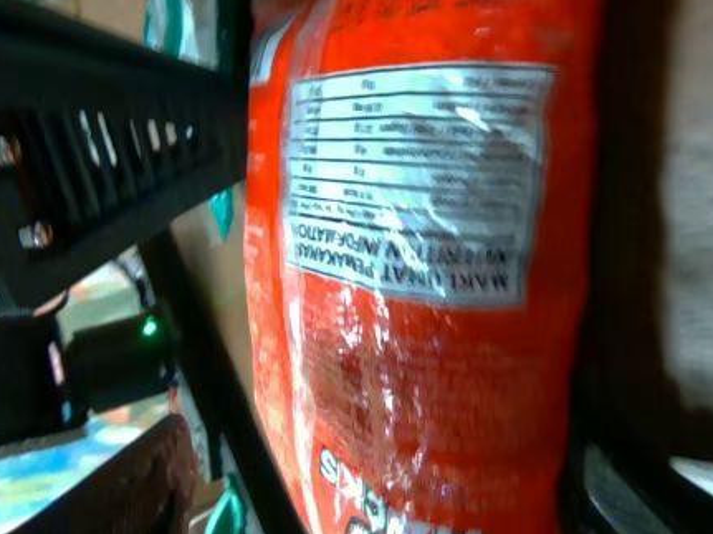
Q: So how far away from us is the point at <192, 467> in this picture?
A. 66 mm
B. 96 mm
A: B
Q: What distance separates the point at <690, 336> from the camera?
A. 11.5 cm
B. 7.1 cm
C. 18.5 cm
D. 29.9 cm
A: B
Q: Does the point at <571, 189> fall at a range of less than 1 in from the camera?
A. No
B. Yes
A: A
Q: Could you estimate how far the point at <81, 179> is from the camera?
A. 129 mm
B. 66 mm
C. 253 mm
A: A
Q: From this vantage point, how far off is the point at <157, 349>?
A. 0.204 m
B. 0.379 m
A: B
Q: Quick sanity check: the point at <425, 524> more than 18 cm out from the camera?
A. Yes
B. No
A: B
